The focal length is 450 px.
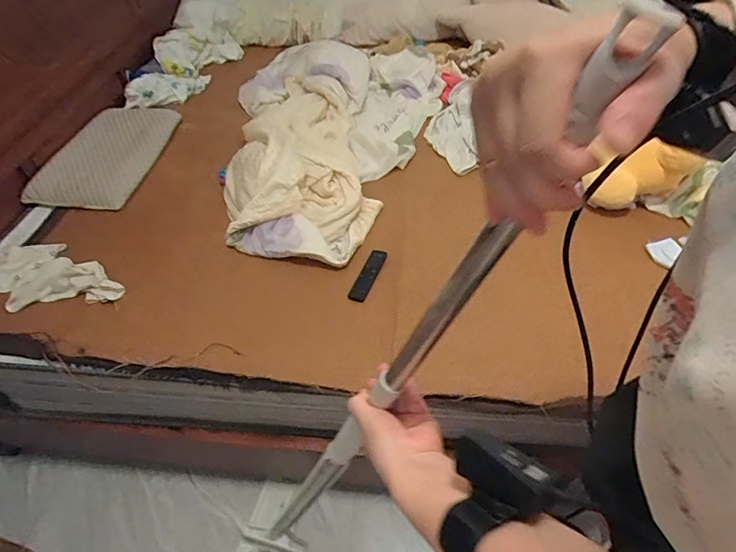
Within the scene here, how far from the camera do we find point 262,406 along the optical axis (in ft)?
2.991

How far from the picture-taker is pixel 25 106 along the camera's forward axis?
1092 mm

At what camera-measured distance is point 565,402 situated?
751mm

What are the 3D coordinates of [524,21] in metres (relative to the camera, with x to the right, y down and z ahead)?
(0.568, -0.922, 1.640)

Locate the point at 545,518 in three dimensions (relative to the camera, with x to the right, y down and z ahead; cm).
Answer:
(11.8, 16.2, 30.2)

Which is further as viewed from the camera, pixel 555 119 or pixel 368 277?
pixel 368 277

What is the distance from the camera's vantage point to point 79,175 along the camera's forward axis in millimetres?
1310

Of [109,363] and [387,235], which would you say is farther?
[387,235]

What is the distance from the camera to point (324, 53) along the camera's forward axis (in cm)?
147.7

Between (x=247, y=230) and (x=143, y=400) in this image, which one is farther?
(x=247, y=230)

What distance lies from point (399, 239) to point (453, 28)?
1.050m

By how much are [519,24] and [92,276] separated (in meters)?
1.612

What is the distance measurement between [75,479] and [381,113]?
1.336 meters

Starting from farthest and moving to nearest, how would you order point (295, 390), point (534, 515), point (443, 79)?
point (443, 79) → point (295, 390) → point (534, 515)

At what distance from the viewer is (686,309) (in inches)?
11.57

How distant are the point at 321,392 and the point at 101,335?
487 mm

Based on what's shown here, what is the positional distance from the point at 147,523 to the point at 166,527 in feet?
0.168

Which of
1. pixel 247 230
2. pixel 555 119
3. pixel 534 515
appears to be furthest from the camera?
pixel 247 230

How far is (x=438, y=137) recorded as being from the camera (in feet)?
4.322

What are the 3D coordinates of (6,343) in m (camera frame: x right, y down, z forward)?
(-0.746, 0.138, 0.934)

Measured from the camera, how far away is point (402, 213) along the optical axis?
3.767 ft

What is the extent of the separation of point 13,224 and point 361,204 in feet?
2.744

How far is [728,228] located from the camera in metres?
0.236
